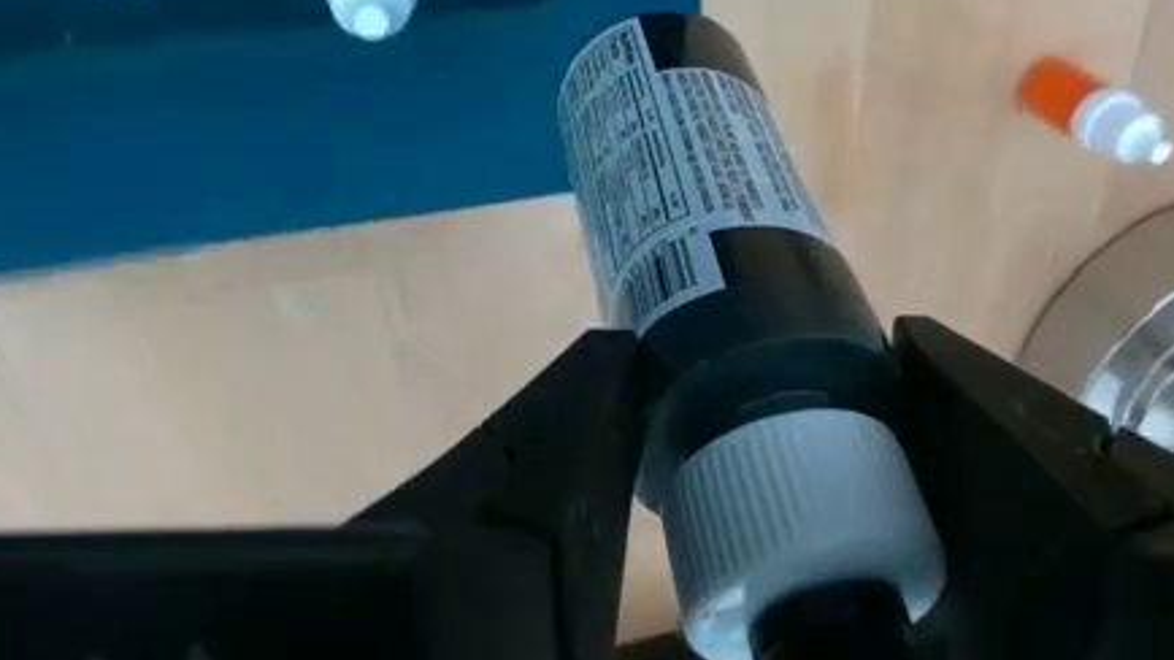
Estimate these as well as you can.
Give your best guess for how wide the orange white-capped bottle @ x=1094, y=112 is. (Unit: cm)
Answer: 1.8 cm
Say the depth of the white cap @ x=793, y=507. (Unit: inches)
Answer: 3.1 in
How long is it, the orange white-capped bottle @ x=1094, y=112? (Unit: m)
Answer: 0.046 m
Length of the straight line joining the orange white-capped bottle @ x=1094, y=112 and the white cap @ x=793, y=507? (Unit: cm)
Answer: 19.9 cm
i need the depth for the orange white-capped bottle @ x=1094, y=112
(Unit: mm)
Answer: 240 mm
